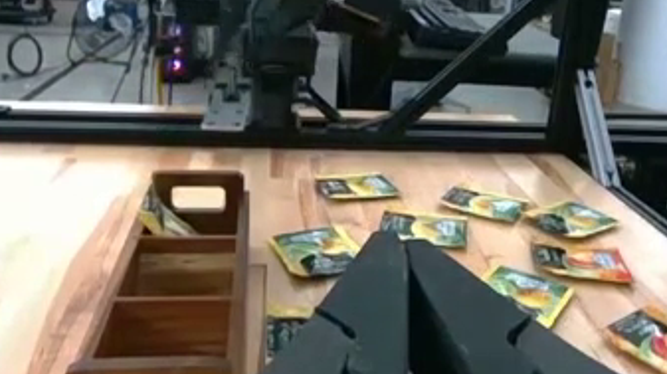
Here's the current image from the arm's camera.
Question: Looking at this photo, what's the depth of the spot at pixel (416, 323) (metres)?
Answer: Roughly 0.086 m from the viewpoint.

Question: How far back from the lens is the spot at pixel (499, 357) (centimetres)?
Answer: Its depth is about 6.7 cm.

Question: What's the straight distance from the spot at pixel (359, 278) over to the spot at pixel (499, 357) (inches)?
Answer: It comes to 1.0 in.

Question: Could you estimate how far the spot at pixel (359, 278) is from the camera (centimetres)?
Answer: 8.7 cm from the camera.

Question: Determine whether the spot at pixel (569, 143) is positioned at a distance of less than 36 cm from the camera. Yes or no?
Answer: no

